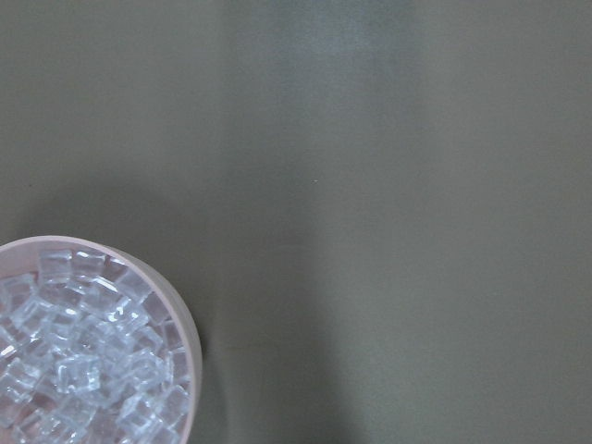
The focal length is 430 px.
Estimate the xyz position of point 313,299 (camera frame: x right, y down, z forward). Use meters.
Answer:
(0.014, 0.068, 0.371)

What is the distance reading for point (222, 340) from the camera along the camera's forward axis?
380mm

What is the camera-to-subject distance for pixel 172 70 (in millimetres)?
383

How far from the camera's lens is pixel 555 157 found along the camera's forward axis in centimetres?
35.0

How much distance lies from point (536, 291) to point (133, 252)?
0.348 m

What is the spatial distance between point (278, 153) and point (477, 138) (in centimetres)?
16.8

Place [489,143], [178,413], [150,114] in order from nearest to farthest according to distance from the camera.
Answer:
[178,413]
[489,143]
[150,114]

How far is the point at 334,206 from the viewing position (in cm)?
36.9

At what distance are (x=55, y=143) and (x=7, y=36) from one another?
11.4 centimetres

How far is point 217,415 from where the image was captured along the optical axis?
1.248 feet

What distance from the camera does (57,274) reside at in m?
0.332

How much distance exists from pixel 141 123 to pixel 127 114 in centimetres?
1.6

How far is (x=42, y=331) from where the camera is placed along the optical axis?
0.333 metres

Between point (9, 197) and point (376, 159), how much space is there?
1.118 feet

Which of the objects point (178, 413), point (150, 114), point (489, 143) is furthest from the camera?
point (150, 114)

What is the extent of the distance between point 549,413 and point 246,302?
0.881 ft

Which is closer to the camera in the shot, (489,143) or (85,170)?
(489,143)

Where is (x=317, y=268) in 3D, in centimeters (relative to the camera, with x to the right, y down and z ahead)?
(1.8, 4.2, 37.0)

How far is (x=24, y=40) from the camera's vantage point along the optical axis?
398 millimetres

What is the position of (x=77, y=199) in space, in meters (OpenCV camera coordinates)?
(-0.202, -0.020, 0.393)

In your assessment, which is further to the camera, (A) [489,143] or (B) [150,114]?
(B) [150,114]

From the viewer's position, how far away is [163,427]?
12.58 inches
